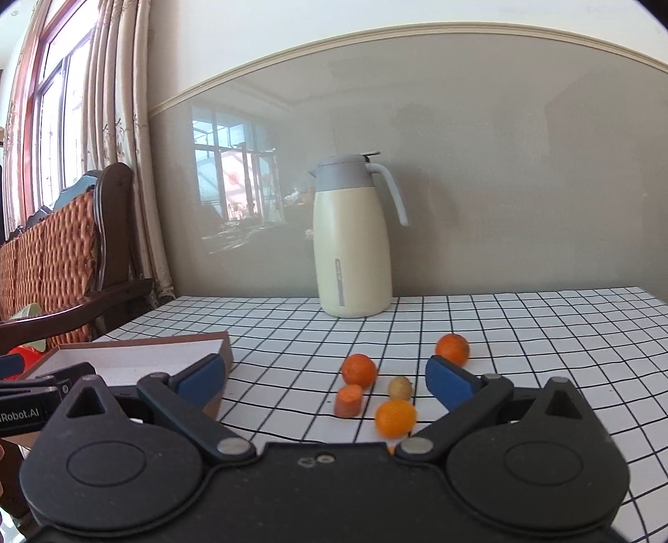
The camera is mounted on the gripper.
the point at 286,41 vs the small yellowish fruit located at 400,387 nearer camera: The small yellowish fruit located at 400,387
the cream thermos jug located at 353,238 distance from viewpoint: 49 cm
the point at 161,126 depth estimate: 71 cm
